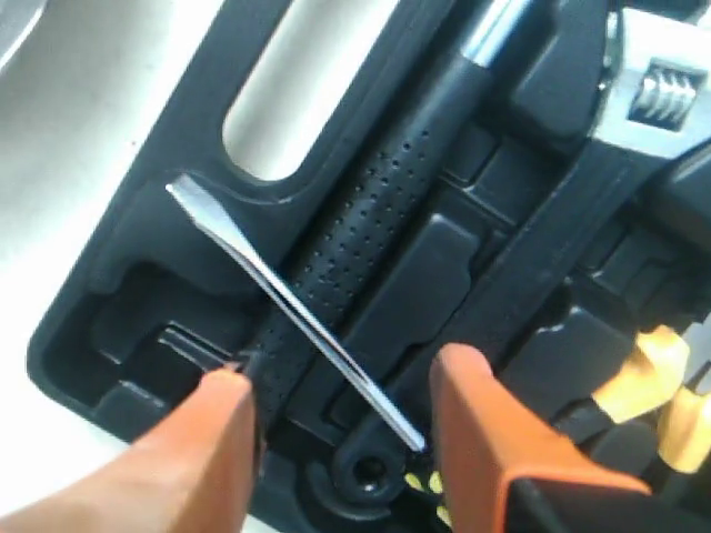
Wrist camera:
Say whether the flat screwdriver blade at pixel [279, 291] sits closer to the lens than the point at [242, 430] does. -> no
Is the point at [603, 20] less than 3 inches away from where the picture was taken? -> no
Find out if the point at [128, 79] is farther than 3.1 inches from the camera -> yes
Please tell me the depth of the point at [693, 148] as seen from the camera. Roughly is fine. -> ~6 inches
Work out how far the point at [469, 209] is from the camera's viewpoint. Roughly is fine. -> ~6 inches
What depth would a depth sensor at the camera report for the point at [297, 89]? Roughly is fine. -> ~6 inches
